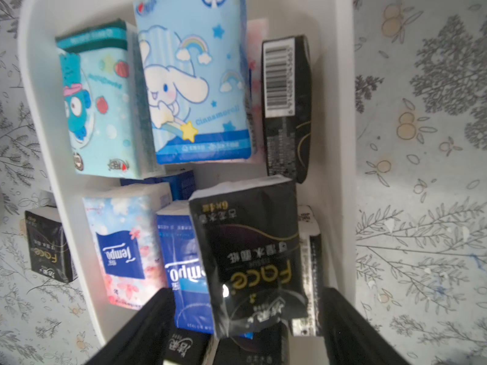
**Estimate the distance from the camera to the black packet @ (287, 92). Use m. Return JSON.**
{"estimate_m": 0.098}

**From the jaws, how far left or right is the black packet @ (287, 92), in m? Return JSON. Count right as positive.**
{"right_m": 0.018}

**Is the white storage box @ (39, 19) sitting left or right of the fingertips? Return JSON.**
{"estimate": "left"}

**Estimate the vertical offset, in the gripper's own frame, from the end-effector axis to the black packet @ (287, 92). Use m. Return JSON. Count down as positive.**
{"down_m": -0.080}

